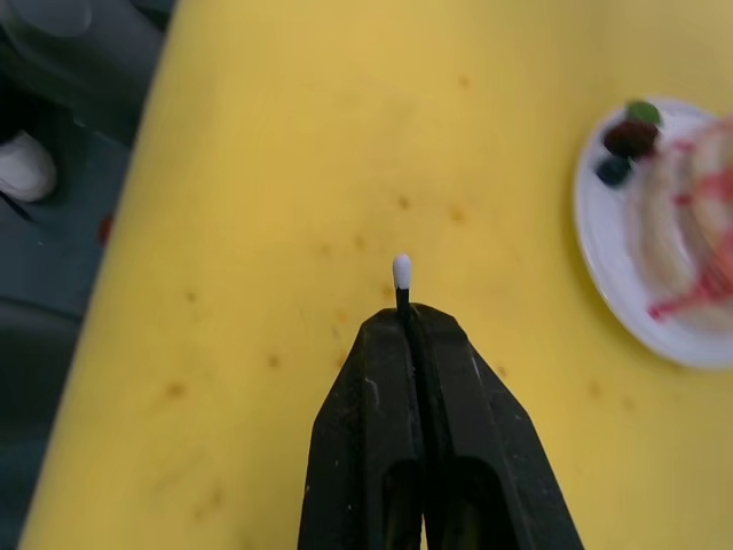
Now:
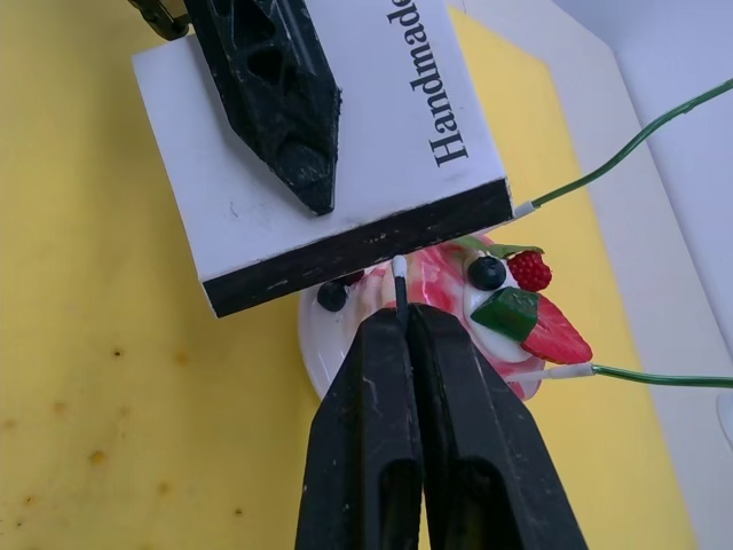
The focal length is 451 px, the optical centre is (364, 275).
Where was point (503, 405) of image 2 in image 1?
on the gripper
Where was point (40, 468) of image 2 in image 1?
[336, 293]
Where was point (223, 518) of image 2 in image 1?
hidden
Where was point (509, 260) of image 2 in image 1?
out of view
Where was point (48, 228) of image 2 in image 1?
[340, 74]
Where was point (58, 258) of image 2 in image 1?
[348, 104]
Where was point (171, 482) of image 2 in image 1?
hidden
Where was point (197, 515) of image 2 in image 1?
hidden
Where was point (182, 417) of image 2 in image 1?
[448, 274]
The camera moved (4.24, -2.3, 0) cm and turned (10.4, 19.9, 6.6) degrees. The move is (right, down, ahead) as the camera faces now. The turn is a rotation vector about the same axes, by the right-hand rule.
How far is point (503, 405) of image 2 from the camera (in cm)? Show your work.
Match in image 1: it moves with the camera, so can't triangulate
Estimated depth ≈ 6.8 cm
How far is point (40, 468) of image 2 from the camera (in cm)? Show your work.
Match in image 1: (336, 293)
Lens distortion: small
Without the rotation = (336, 293) rotated by (-10.4, -19.9, -6.6) degrees = (173, 396)
Parallax in x = 173 − 40 = 133 px
Pixels from centre = 173 − 364 = -191 px
Depth = (focal length × move right − pixels from centre × move ahead) ÷ parallax = (451 × 4.24 − (-191) × 0) ÷ 133 = (1912.24 − 0) ÷ 133 = 1912.24 ÷ 133 = 14.4 cm
